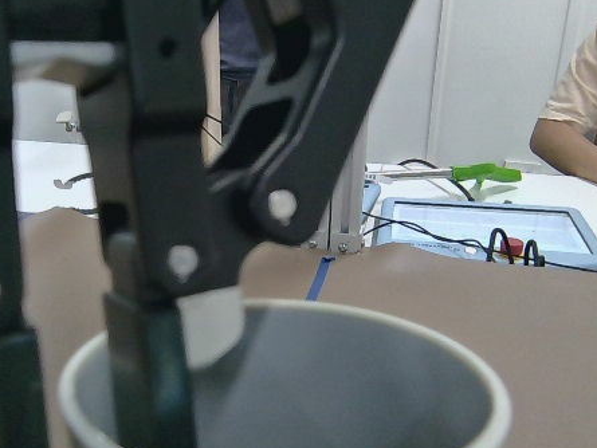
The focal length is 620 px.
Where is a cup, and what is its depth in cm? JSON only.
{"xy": [350, 424], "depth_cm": 15.2}
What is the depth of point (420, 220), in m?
0.961
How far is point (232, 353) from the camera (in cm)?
15.4
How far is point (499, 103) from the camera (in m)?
2.336
